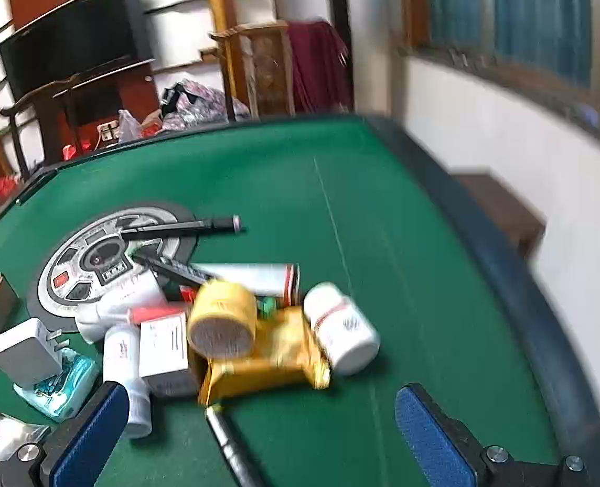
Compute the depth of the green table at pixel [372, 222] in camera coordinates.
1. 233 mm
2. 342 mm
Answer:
2
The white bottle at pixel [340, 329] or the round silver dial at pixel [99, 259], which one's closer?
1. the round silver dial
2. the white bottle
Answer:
2
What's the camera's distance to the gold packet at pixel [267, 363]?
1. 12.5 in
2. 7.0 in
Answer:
2
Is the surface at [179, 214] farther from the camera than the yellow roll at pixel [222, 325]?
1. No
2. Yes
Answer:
2
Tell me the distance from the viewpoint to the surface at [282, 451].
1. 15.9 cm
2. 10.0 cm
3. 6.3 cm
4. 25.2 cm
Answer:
1
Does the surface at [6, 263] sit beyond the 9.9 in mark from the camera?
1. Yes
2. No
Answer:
1
